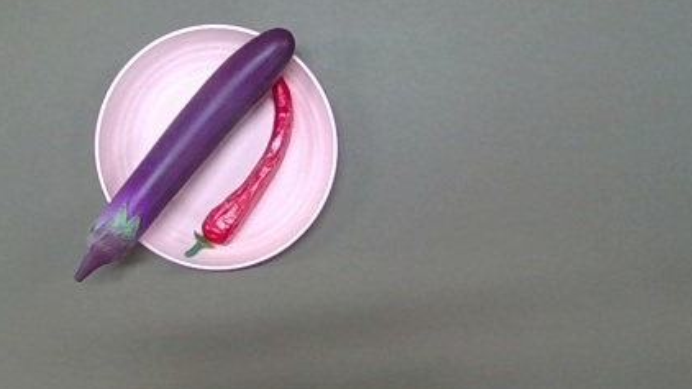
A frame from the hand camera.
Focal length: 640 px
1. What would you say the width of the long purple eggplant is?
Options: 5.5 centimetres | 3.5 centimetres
3.5 centimetres
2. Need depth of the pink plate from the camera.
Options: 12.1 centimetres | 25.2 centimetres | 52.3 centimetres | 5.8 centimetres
52.3 centimetres
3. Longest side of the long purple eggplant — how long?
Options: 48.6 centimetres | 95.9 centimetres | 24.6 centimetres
24.6 centimetres
